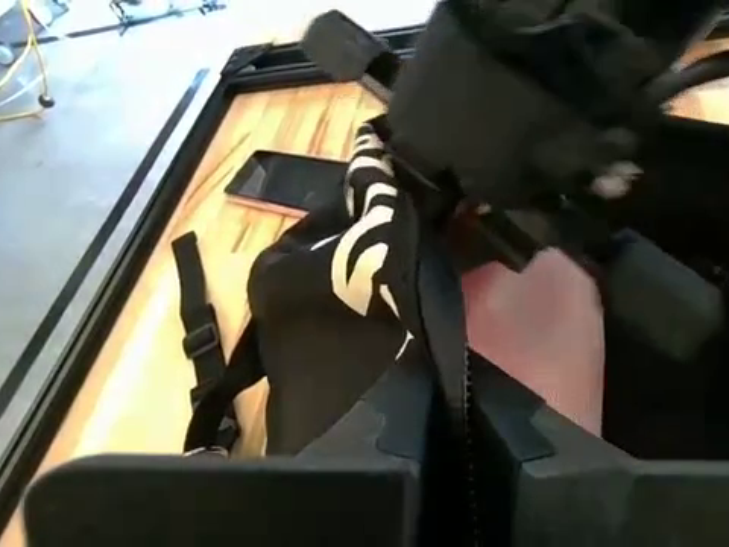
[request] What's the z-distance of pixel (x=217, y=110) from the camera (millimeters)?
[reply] 660
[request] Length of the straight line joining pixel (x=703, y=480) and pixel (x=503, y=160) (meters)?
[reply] 0.123
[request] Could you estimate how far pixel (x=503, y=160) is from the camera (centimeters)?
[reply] 14.5
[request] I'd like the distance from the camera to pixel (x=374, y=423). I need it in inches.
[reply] 2.6
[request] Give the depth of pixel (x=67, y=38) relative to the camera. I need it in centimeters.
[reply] 347.3
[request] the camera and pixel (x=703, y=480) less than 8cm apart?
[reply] Yes.
